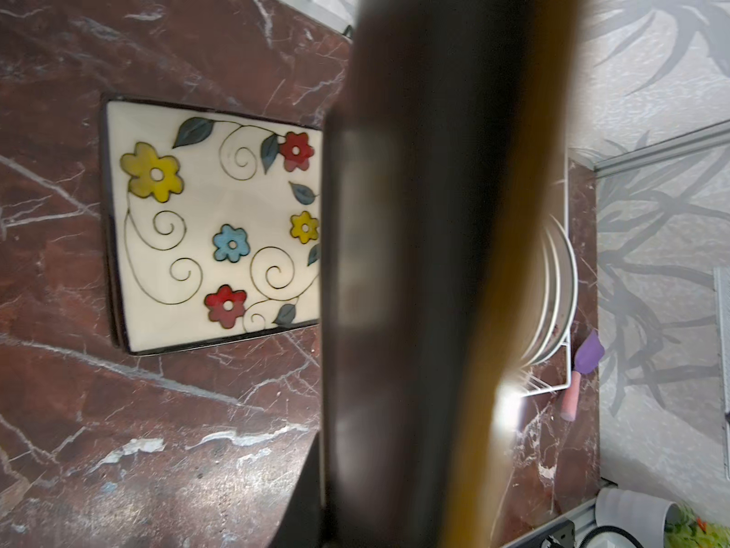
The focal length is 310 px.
From the camera, how far is the surface at [65, 387]? In cm, please. Just the number. -> 25.5
With the surface at [99, 398] as zero, what's the depth of the surface at [279, 403]? In cm, please. Just the number. -> 8.2
So how far away from us is the surface at [56, 23] in this picture? In cm, please. Just the number. -> 26.3
